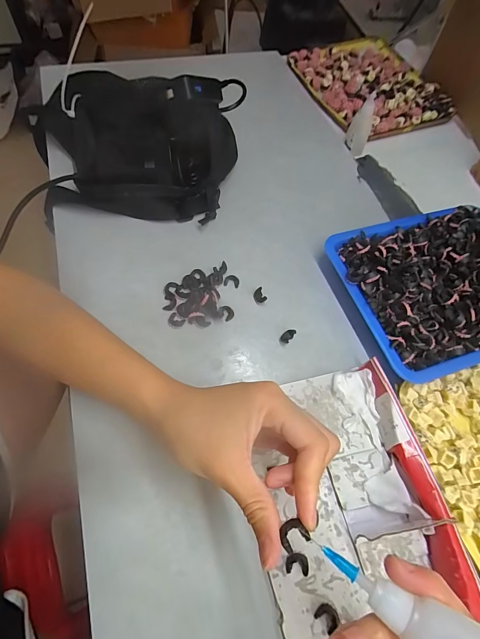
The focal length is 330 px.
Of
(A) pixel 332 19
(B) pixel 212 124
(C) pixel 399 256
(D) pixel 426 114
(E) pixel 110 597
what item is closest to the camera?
(E) pixel 110 597

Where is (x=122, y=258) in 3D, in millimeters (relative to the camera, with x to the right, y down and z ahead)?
(-127, -67, 353)

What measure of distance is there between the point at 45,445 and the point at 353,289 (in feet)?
1.690

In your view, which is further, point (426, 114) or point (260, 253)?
point (426, 114)

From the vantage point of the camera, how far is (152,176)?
13.72 inches

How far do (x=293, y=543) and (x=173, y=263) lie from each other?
0.272 m

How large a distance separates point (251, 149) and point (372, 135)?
0.628 feet

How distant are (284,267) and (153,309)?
150 mm

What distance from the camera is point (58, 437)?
1.707 feet

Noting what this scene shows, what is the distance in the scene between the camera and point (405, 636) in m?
0.135

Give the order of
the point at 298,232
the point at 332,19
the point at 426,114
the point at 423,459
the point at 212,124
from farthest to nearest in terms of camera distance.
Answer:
the point at 332,19
the point at 426,114
the point at 298,232
the point at 212,124
the point at 423,459

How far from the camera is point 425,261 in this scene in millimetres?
348

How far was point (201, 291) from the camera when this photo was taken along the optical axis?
0.331m

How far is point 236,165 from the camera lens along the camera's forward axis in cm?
42.3

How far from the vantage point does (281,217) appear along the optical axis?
1.344 feet

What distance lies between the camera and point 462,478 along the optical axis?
0.256 m

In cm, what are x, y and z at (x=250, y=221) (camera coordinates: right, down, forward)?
(1.3, -11.8, 39.4)

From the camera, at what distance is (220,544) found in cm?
23.6

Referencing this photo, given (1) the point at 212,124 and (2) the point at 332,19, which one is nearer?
(1) the point at 212,124

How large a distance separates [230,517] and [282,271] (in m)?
0.240

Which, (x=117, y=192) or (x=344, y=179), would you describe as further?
(x=344, y=179)

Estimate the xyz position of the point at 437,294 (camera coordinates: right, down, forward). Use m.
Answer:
(0.189, -0.024, 0.312)

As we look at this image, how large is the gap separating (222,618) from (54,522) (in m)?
0.401
